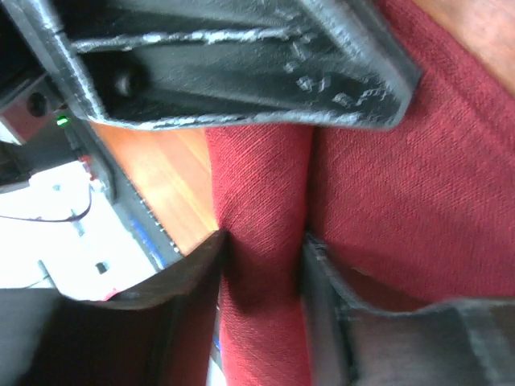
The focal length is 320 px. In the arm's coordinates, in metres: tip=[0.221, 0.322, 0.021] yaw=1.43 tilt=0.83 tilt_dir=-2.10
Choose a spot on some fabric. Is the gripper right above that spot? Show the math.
Fabric: at (410, 203)
Spot straight below the gripper: (261, 236)
Offset right in the image ≈ 0.056 m
Offset up in the image ≈ 0.039 m
Image right, in the arm's axes = (cos(yaw), sin(yaw)) = (cos(1.43), sin(1.43)) = (0.140, 0.990)
Image up, in the arm's axes = (-sin(yaw), cos(yaw)) = (-0.990, 0.140)
Move = offset right × image right + offset up × image up = 0.056 × (0.140, 0.990) + 0.039 × (-0.990, 0.140) = (-0.031, 0.061) m
New position = tip + move = (0.221, 0.322) + (-0.031, 0.061) = (0.190, 0.383) m
Distance to move = √((-0.031)² + 0.061²) = 0.068 m
Lined up (within 0.02 m)? 0.068 ≥ 0.02, so no
